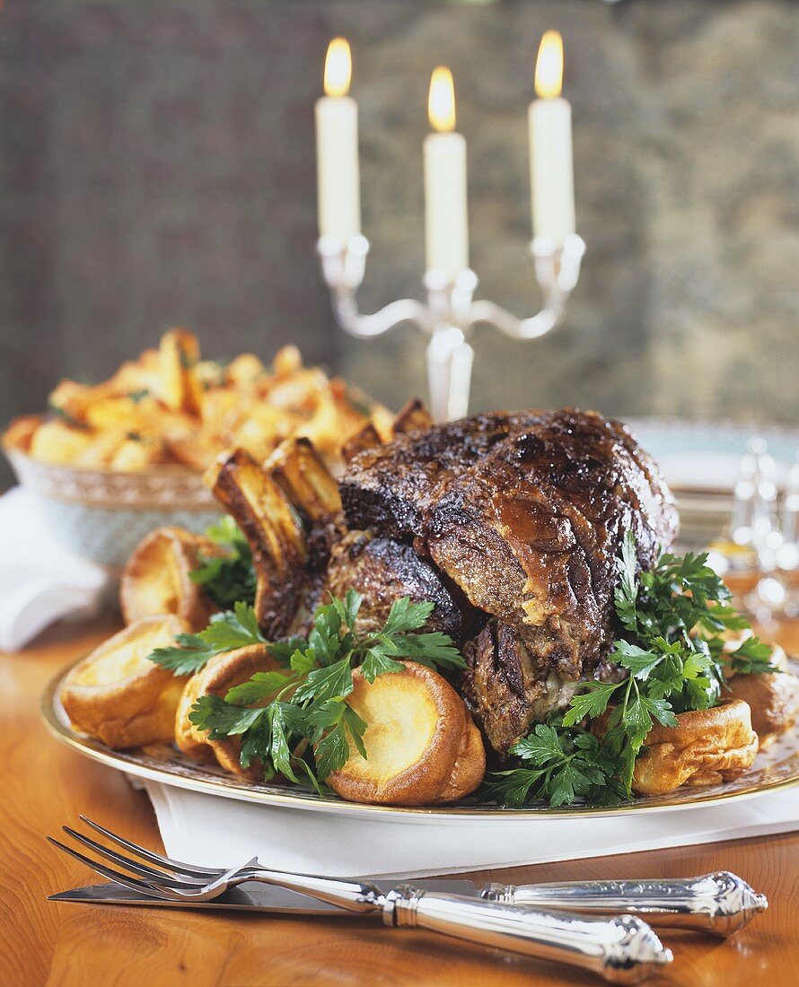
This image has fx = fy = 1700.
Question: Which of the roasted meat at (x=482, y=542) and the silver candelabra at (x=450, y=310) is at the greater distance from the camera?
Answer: The silver candelabra is further away.

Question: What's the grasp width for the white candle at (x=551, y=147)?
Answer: Roughly 2.6 centimetres.

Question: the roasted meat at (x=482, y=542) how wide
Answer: I'd say 15.3 centimetres.

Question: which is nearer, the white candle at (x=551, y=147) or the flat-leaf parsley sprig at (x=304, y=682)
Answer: the flat-leaf parsley sprig

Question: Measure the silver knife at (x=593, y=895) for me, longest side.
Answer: Probably 22.2 centimetres.

